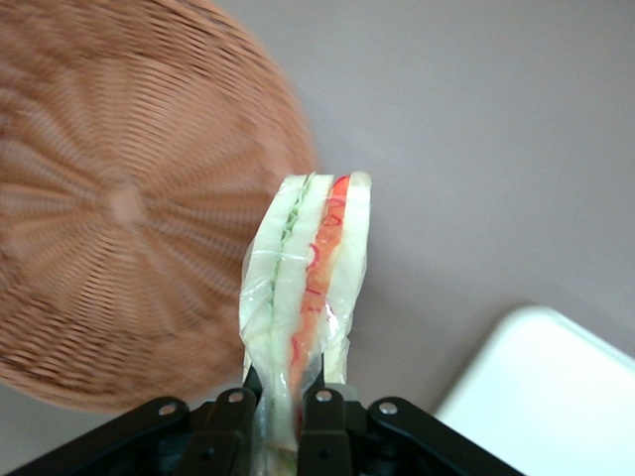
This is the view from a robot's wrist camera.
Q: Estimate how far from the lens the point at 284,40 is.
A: 28.4 cm
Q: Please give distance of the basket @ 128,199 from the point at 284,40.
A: 17.0 cm
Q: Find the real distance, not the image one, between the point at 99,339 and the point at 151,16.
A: 23.9 cm
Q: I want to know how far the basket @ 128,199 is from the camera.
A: 29.7 cm
